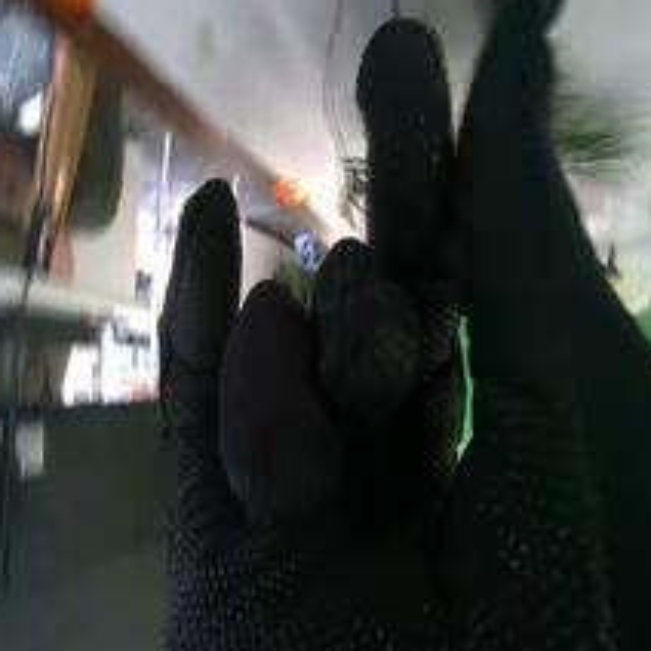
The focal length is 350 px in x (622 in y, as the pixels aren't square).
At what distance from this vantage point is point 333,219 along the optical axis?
19.2cm

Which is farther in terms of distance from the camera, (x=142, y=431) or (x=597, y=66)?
(x=142, y=431)

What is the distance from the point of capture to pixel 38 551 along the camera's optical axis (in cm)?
49.9

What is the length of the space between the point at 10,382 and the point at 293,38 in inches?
22.41

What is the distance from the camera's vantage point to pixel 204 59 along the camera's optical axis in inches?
4.07

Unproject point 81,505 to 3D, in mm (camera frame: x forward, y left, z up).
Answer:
(541, 381, -158)

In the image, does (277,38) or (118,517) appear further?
(118,517)

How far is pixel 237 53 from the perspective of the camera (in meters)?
0.102

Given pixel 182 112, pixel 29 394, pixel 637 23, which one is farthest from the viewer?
pixel 29 394

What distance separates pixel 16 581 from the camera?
0.480 metres

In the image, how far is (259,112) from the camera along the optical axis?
122mm

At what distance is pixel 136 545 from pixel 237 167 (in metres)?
0.596

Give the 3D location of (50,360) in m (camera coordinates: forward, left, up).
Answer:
(0.527, 0.418, -0.030)

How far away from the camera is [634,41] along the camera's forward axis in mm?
85

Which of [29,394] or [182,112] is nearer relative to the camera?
[182,112]

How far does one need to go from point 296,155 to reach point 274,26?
0.168 feet

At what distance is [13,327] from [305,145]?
521mm

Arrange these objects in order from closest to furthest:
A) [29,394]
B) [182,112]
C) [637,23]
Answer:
[637,23]
[182,112]
[29,394]

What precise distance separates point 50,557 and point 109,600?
0.098m

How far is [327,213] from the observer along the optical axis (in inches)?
7.31

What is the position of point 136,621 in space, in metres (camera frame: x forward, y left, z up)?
(0.600, 0.328, -0.289)

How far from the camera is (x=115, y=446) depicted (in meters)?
0.584

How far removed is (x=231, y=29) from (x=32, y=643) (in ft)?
2.064
